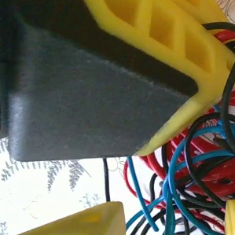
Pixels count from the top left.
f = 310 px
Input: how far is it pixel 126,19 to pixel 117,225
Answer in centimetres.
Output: around 5.4 centimeters
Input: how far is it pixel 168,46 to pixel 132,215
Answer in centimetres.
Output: around 11.3 centimeters
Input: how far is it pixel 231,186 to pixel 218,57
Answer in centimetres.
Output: around 4.8 centimeters
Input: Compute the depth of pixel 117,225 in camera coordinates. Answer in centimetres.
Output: around 8.6 centimeters
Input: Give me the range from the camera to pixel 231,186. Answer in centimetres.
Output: around 9.8 centimeters
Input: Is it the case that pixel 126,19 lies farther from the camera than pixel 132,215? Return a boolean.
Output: false
